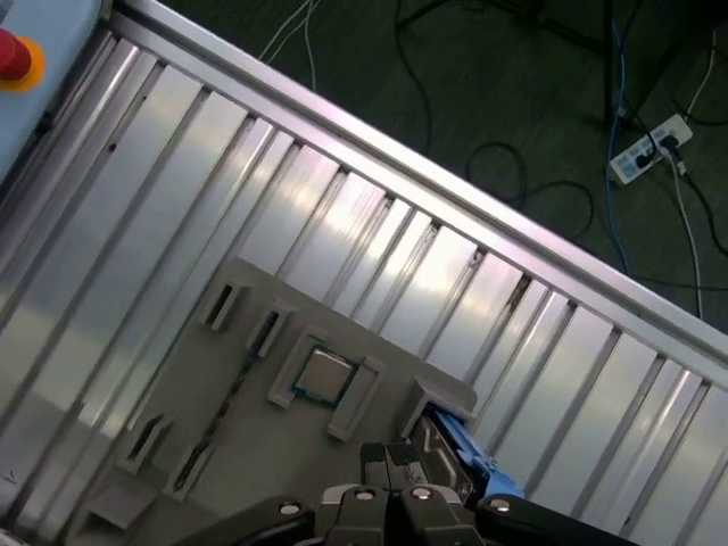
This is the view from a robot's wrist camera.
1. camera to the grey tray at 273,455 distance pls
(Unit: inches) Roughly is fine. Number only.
13
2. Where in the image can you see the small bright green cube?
Not in view.
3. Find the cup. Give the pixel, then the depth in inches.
Not in this picture.
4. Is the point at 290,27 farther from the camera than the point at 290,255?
Yes.
